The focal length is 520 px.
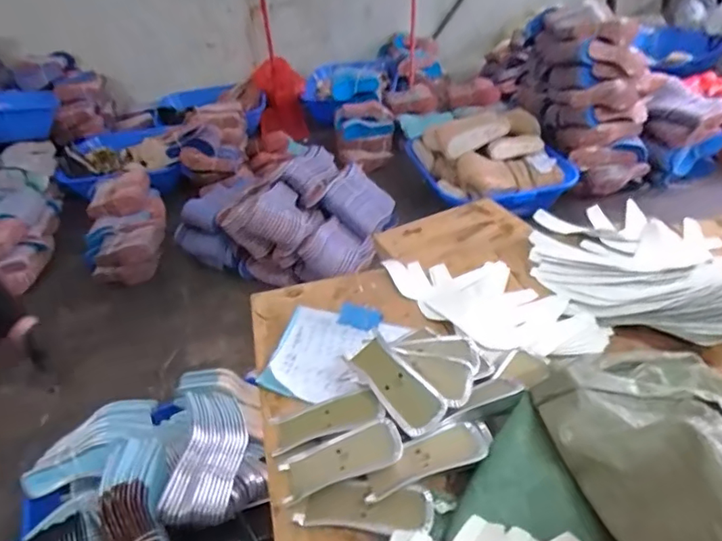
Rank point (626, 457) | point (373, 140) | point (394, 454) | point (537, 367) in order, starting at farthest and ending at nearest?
point (373, 140) > point (537, 367) > point (394, 454) > point (626, 457)

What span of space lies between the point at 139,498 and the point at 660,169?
2.190m

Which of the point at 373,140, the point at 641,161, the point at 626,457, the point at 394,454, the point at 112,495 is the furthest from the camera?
the point at 373,140

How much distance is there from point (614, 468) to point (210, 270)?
1633 mm

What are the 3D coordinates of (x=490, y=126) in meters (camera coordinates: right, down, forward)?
(0.493, -0.555, 2.071)

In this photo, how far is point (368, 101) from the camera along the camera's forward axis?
8.231ft

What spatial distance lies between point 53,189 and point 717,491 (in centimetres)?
251.5

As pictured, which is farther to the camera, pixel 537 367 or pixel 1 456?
pixel 1 456

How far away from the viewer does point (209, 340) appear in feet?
5.232

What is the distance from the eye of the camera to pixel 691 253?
737 millimetres

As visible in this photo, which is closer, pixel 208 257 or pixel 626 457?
pixel 626 457

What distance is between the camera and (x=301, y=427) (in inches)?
20.71

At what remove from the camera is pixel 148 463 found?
38.05 inches

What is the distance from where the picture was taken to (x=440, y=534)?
445mm

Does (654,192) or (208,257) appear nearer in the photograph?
(208,257)

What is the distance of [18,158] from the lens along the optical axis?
2.357 meters

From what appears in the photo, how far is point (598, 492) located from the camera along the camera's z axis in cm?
43.7

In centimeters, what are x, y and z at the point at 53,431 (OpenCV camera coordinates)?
(-82.9, 43.4, 134.7)

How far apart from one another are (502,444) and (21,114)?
2741 mm

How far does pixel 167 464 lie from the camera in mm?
971

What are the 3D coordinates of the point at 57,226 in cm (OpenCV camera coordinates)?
(-142.0, -20.4, 233.4)

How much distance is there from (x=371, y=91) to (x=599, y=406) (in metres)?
2.322

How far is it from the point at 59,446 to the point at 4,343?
80.9cm
